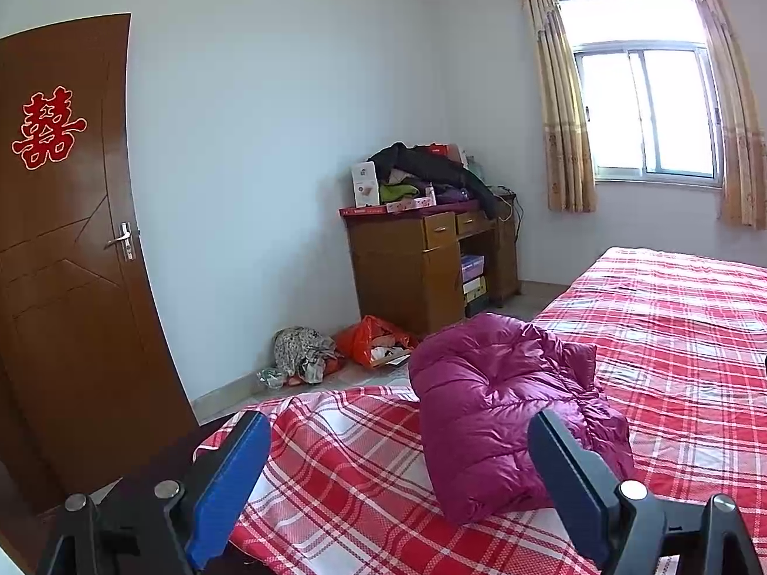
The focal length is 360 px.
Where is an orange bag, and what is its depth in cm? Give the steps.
Location: (356, 341)
Endpoints: (344, 354), (398, 328)
Apparent size = sqrt((398 - 344)^2 + (354 - 328)^2) = 60 px
Real size: about 31.6 cm
Depth = focal length * real size / apparent size = 360 * 31.6 / 60 = 189.6 cm
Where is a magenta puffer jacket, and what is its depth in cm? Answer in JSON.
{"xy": [482, 376], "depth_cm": 43.1}
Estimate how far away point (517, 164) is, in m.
2.327
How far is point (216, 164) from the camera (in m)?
1.481
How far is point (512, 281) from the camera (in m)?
2.501
